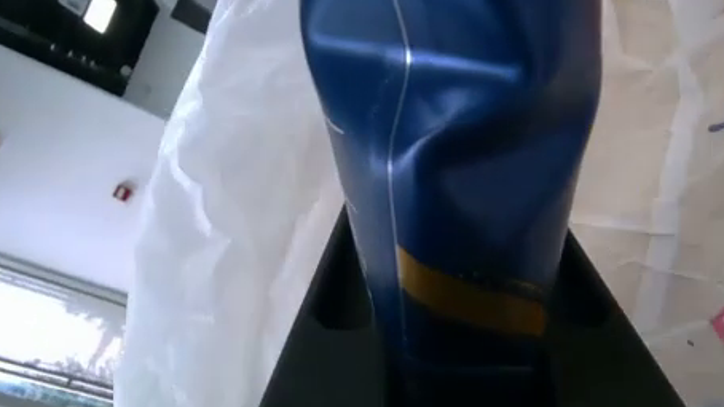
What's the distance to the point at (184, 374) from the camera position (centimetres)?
Somewhere near 14.9 cm.
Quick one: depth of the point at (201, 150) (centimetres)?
Roughly 14.8 cm from the viewpoint.
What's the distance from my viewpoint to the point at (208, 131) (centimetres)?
Roughly 14.9 cm from the viewpoint.
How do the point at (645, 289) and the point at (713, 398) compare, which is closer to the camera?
The closer one is the point at (713, 398).
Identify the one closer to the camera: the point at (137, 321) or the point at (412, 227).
The point at (412, 227).
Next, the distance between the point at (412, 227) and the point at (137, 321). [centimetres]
They're about 11.7 cm apart.
